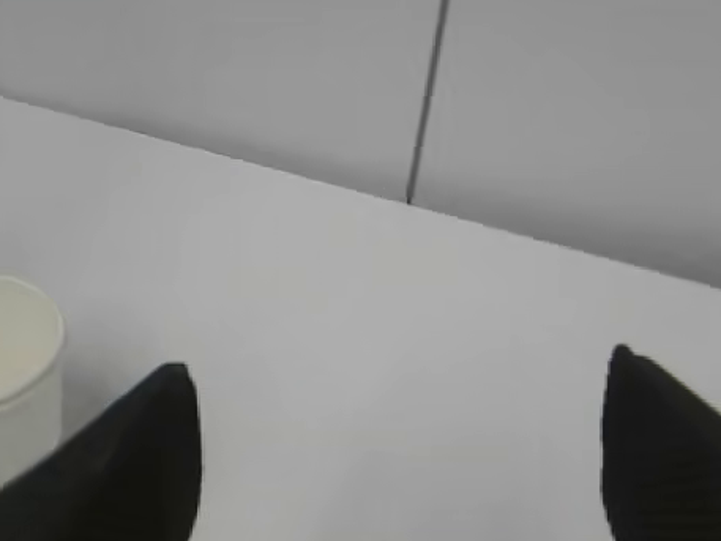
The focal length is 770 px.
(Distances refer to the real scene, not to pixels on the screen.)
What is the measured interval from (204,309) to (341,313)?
81 millimetres

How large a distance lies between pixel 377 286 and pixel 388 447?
128 mm

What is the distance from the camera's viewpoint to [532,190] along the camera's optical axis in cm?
58.5

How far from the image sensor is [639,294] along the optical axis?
52.8 cm

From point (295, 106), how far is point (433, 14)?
12.6 cm

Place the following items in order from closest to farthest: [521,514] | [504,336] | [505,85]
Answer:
[521,514]
[504,336]
[505,85]

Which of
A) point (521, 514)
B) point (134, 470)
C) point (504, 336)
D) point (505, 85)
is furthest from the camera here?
point (505, 85)

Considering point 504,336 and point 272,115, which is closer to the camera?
point 504,336

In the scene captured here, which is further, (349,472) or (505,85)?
(505,85)

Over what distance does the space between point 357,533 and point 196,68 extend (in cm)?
36.7

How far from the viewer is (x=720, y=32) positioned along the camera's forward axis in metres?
0.487

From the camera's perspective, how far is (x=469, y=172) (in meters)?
0.588

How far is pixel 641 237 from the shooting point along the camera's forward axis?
0.591 metres

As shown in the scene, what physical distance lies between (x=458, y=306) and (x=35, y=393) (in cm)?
26.6

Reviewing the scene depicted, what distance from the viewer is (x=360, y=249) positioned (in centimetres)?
52.7

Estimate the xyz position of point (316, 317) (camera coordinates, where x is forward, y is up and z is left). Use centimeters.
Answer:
(46.8, -2.8, 2.6)

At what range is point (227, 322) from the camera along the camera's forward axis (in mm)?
457

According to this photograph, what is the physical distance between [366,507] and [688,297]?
29.2cm

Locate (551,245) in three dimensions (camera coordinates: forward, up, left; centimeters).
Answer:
(56.0, 1.8, -14.0)

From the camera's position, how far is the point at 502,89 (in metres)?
0.541

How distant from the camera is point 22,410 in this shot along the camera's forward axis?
300 millimetres

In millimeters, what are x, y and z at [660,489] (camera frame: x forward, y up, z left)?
(99, -28, -38)

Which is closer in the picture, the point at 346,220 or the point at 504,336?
the point at 504,336
